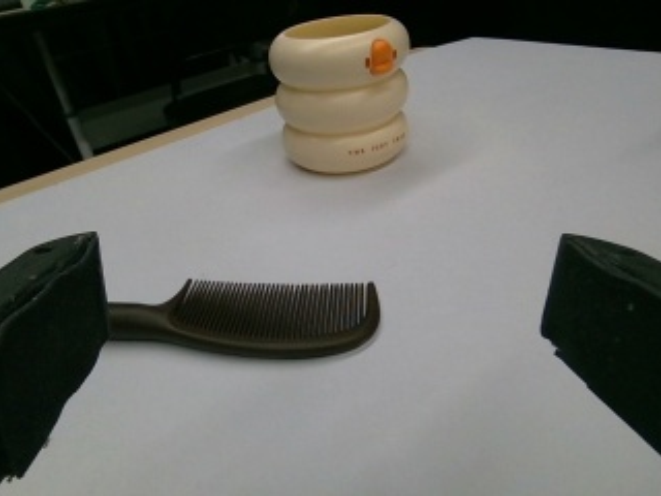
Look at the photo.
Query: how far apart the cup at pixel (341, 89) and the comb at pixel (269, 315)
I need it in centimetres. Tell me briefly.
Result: Going straight from the cup at pixel (341, 89) to the comb at pixel (269, 315) covers 17.2 cm.
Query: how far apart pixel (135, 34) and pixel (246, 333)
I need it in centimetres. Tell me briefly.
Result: Going straight from pixel (135, 34) to pixel (246, 333) covers 191.1 cm.
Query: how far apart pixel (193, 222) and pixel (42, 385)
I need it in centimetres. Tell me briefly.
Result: Going straight from pixel (193, 222) to pixel (42, 385) covers 25.6 cm.
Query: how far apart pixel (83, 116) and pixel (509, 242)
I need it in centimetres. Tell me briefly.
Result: Going straight from pixel (83, 116) to pixel (509, 242) covers 163.8 cm.
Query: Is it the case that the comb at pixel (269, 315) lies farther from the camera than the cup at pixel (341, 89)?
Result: No.
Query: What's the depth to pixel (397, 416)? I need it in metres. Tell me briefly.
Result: The depth of pixel (397, 416) is 0.179 m.
